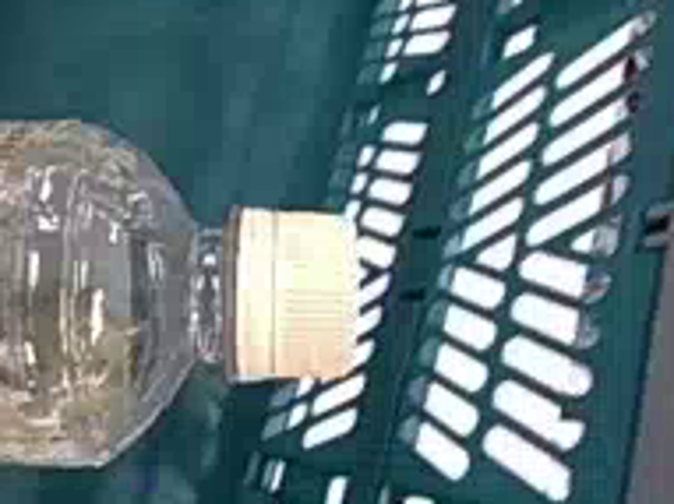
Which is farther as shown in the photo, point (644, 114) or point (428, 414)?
point (428, 414)

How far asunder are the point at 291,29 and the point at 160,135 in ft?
0.306

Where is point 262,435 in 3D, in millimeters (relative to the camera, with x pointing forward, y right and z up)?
(350, -35, -85)

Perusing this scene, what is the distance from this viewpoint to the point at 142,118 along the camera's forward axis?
348 millimetres

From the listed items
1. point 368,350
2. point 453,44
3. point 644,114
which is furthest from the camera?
point 453,44

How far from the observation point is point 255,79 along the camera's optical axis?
38.0 cm

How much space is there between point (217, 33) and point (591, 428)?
26.1cm

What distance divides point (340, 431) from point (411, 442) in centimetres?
4.6

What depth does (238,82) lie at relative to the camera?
0.375 meters

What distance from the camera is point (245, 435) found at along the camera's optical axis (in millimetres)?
355

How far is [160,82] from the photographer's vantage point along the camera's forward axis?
1.162 feet

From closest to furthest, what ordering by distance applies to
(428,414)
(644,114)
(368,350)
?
(644,114), (428,414), (368,350)

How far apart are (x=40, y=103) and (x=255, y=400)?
6.52 inches

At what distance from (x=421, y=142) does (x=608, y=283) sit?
0.128 m

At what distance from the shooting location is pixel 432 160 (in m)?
0.307

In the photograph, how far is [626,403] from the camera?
0.192 m

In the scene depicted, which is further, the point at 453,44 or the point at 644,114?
the point at 453,44

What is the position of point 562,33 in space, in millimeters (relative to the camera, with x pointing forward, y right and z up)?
(271, 75, 73)

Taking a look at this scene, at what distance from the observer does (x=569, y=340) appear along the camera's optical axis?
8.43 inches

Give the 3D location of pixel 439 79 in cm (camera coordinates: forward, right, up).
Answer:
(32.8, 4.1, 7.1)

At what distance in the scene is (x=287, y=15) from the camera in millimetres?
394
